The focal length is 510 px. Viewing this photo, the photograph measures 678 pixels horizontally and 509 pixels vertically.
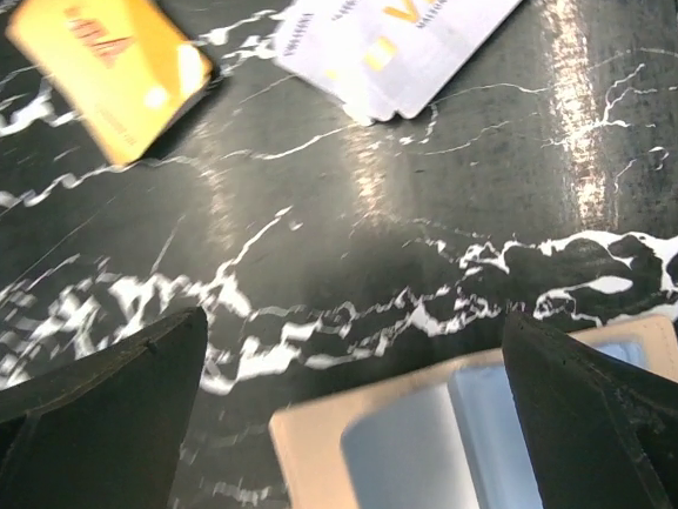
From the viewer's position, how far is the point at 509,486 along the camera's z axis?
0.194 meters

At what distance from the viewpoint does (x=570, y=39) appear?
18.7cm

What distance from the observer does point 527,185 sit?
0.194 m

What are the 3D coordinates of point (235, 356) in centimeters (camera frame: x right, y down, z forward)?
(-4.6, 4.6, 23.0)

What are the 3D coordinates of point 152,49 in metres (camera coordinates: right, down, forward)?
(-0.078, -0.086, 0.217)

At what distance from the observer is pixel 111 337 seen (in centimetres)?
24.6

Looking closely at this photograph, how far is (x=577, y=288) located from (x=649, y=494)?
130 millimetres

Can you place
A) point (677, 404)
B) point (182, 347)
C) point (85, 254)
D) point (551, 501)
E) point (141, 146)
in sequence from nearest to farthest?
point (677, 404) → point (551, 501) → point (182, 347) → point (141, 146) → point (85, 254)

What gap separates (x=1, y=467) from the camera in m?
0.066

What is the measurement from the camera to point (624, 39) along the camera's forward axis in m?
0.182

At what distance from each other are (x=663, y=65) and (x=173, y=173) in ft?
0.661

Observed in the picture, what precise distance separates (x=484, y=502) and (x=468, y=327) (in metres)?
0.070

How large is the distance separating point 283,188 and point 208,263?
0.049m

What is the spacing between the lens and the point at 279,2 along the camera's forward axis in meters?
0.213

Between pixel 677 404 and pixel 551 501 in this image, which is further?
pixel 551 501

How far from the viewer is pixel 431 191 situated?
0.203m

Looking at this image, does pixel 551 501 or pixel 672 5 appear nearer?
pixel 551 501

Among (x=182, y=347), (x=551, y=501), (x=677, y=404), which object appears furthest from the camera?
(x=182, y=347)

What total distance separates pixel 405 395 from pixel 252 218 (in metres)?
0.099

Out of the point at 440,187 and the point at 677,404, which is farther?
the point at 440,187

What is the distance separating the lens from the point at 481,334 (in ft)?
0.665

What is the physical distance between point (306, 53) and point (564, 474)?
16.9cm

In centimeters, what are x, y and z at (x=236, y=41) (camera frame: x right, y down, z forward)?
(-4.3, -9.1, 21.9)
